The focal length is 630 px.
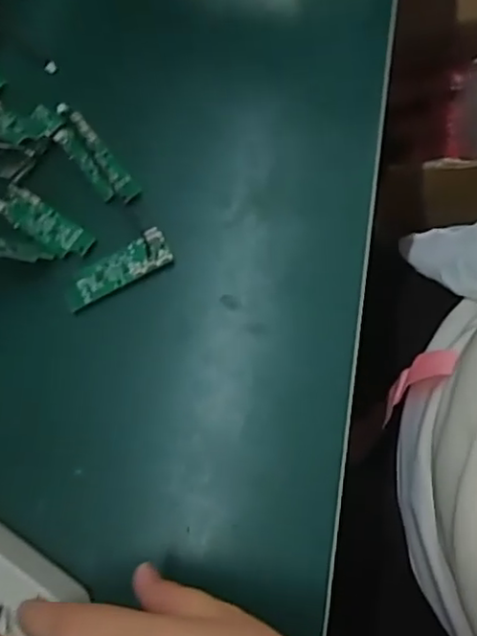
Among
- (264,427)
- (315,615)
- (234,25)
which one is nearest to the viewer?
(315,615)

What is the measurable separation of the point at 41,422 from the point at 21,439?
0.048 feet

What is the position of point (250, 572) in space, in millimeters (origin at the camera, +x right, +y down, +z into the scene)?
(7, 138, 340)

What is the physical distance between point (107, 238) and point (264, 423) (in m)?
0.151

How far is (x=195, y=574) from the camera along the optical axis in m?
0.343

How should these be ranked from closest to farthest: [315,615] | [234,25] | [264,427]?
[315,615] → [264,427] → [234,25]

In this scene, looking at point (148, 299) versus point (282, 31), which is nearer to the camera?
point (148, 299)

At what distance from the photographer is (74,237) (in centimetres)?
39.8

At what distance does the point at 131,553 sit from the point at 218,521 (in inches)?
2.03

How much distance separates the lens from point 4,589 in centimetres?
34.7

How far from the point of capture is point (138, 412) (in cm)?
37.1

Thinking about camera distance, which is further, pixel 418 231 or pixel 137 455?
pixel 418 231

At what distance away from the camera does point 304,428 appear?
1.214 ft

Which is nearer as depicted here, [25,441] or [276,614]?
[276,614]

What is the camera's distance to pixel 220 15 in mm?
544

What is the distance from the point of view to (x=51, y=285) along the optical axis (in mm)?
394

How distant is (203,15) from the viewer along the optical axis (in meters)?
0.542

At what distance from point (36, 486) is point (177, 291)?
0.141 metres

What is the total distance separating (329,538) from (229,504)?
5.9 centimetres

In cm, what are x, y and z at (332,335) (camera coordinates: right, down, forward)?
(5.9, 1.1, 39.2)

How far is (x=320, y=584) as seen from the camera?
335 mm

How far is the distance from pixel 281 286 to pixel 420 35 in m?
0.641

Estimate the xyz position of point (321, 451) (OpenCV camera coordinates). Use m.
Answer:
(0.049, 0.078, 0.367)
